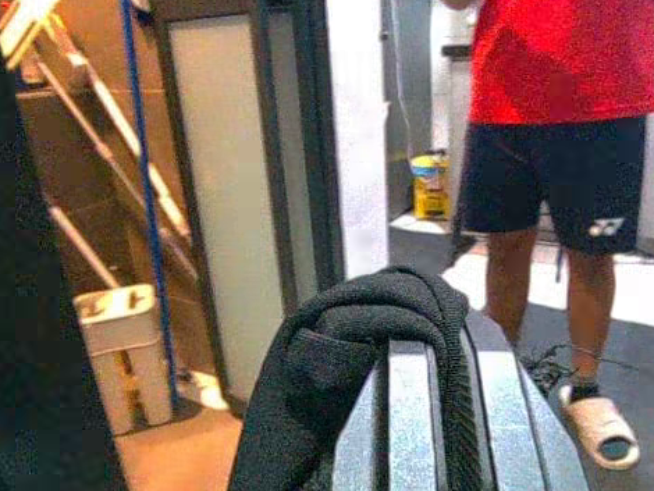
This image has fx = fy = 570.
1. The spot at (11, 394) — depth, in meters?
0.433
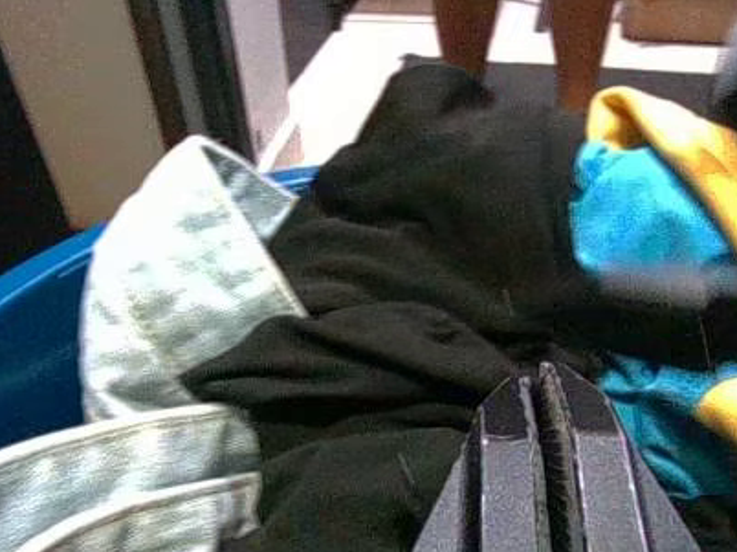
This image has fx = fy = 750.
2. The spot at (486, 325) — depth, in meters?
0.219
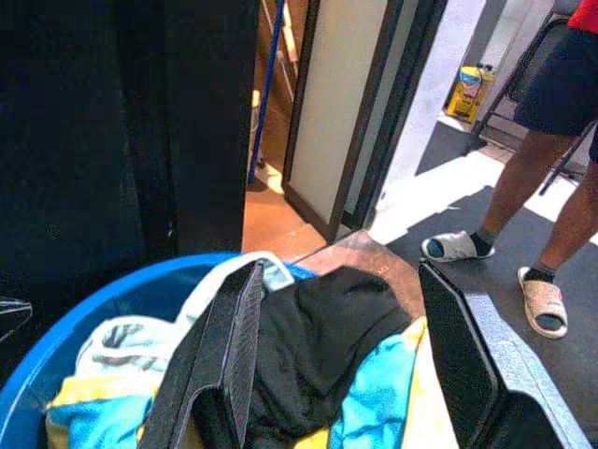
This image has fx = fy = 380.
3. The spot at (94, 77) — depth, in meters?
0.264
